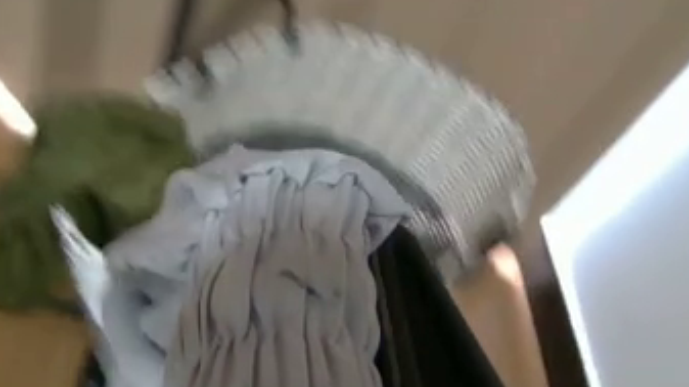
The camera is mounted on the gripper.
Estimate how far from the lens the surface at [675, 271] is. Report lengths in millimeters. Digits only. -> 958
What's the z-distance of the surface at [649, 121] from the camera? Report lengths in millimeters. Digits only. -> 1081
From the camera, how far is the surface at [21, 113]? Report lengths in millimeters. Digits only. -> 1007
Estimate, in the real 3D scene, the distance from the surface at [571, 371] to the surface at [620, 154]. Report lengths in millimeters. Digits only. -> 360
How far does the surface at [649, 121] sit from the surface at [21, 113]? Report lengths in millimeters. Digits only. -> 971
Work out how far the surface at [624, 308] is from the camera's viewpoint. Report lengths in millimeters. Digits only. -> 1027
